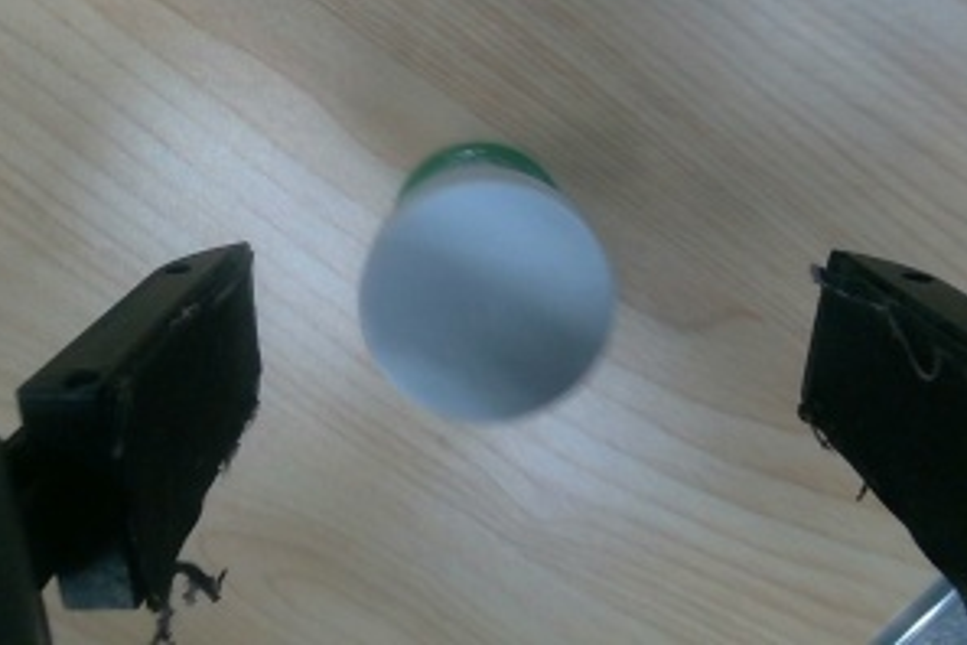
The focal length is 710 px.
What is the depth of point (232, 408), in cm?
8.8
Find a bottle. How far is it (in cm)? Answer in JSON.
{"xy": [483, 298], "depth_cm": 10.9}
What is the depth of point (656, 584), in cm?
18.8
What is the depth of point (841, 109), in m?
0.155
